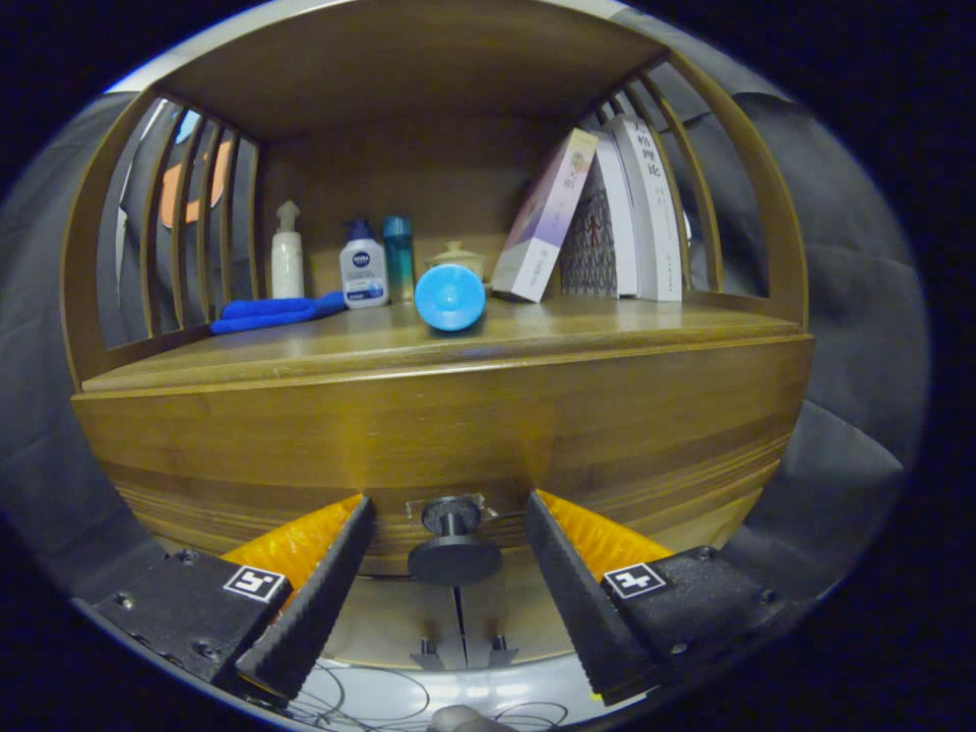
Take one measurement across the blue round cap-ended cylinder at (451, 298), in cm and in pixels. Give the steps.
Real size: about 3.3 cm
Opposite edges: (415, 298), (486, 298)
Size in the image = 486 - 415 = 71 px
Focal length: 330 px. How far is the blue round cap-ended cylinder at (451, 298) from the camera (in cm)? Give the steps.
Depth = focal length * real size / size in the image = 330 * 3.3 / 71 = 15.3 cm
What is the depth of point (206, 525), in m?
0.140
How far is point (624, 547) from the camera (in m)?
0.084
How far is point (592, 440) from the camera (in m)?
0.131
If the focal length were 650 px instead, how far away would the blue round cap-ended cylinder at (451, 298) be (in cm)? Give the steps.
Depth = focal length * real size / size in the image = 650 * 3.3 / 71 = 30.2 cm
